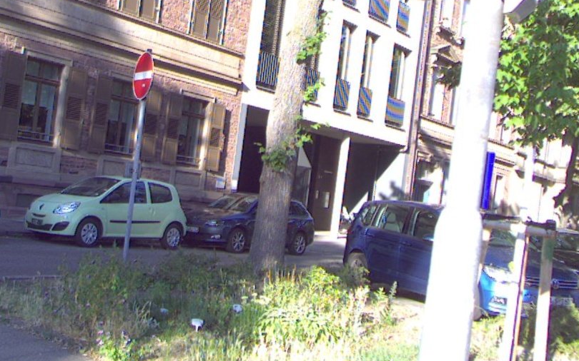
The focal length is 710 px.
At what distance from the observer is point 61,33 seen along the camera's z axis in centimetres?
1684

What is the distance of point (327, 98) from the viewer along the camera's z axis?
26285 mm

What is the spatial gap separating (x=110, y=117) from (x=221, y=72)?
4.08 metres

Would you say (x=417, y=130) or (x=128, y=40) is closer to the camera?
(x=128, y=40)

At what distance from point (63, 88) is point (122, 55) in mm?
2047

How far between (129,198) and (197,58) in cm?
625

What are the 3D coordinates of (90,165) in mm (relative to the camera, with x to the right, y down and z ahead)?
(-5260, -371, 18082)

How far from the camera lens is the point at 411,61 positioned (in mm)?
31109

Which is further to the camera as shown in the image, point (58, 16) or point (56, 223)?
point (58, 16)

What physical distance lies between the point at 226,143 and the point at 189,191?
2181 millimetres

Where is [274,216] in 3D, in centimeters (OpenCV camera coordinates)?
(-23, 50, 1027)

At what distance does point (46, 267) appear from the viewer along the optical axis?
10202mm

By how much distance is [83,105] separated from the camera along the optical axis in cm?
1756

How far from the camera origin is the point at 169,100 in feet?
65.9

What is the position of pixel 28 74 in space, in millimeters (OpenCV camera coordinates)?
(-6615, -2601, 17205)

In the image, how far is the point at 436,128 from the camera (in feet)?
110

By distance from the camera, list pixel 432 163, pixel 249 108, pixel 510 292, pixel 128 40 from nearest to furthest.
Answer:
pixel 510 292, pixel 128 40, pixel 249 108, pixel 432 163

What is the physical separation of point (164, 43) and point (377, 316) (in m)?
13.1

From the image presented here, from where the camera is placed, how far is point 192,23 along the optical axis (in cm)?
2062

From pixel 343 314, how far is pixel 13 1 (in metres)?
11.7

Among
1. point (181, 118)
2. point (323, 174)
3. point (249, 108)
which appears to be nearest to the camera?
point (181, 118)

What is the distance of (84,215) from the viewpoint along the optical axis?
13379mm

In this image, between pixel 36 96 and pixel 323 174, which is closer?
pixel 36 96
